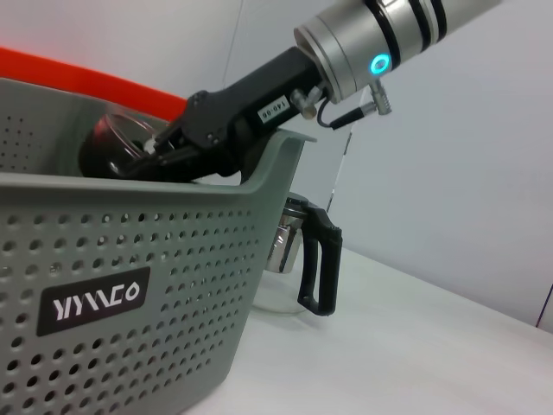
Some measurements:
Between point x=429, y=159 and the bin wall at x=130, y=260, what's the distance, in metres? Format: JSON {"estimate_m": 0.731}
How much is the distance from point x=533, y=306 to point x=238, y=208, in metres? Format: JSON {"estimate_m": 0.682}
Depth check: is the bin wall at x=130, y=260 in front of point x=16, y=254 from the camera's point of view? Format: JSON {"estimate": false}
Please verify whether the lens is less than 0.51 metres from point x=238, y=208. Format: JSON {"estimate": true}
How far away from the viewer does point x=486, y=324 sit, in metres? Format: JSON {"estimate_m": 0.737}
What depth does the camera see point x=321, y=75 at, in metres? Format: JSON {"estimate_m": 0.336}
Which is nearer to us in this shot, point x=320, y=22 or point x=533, y=306? Format: JSON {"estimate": "point x=320, y=22"}
I'd like the distance from the camera to point x=429, y=159. Measure in metres. Format: JSON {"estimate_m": 0.891}
